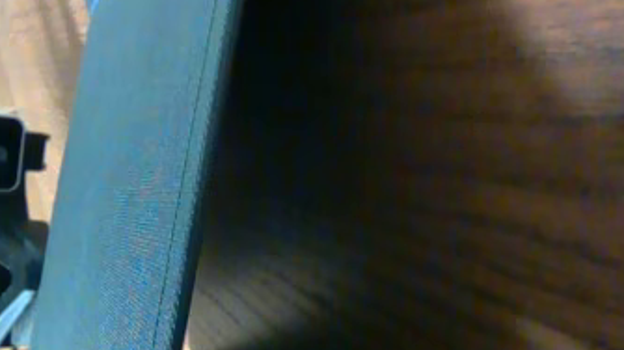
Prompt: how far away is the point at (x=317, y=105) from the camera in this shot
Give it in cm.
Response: 12.3 cm

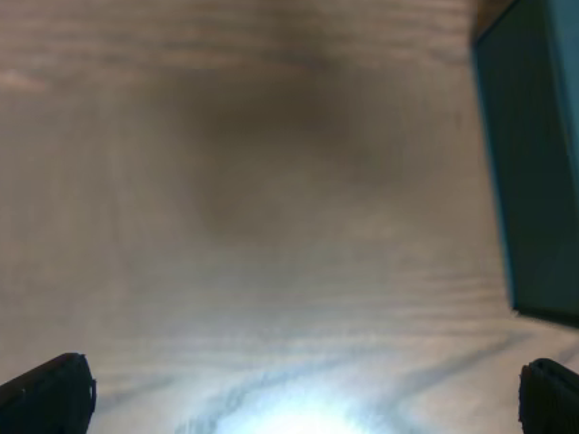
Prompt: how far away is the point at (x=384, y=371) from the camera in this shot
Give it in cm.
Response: 26.7 cm

